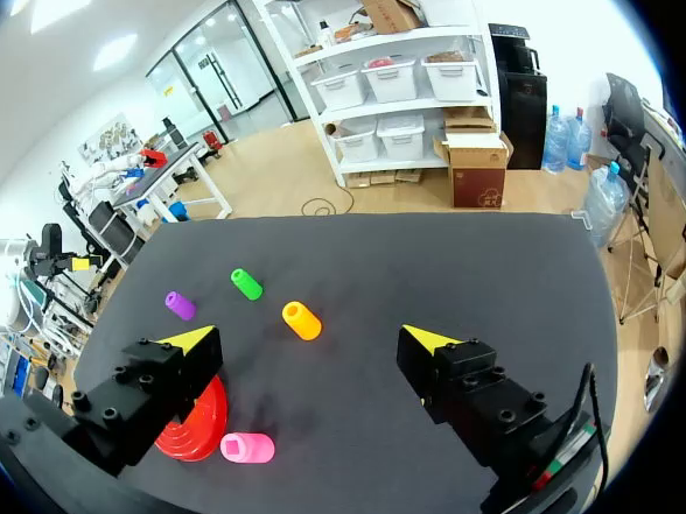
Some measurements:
Could you figure out which of the spot at (259,125) and the spot at (432,157) is farther away? Answer: spot at (259,125)
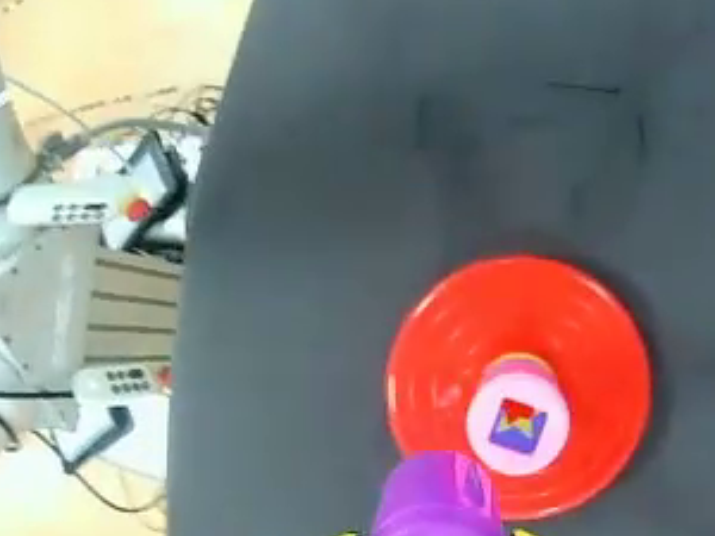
Could you figure out which of the spot at (616,260) and the spot at (179,353) is farther away? Answer: spot at (179,353)
